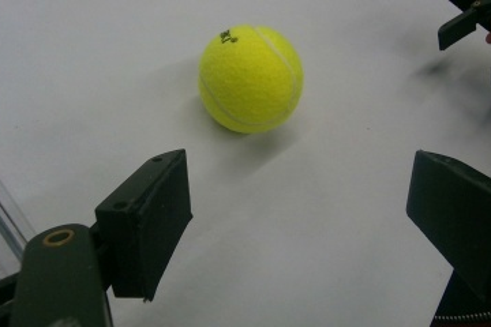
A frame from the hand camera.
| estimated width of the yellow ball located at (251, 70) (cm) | 6.0 |
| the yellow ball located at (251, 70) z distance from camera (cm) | 15.8 |
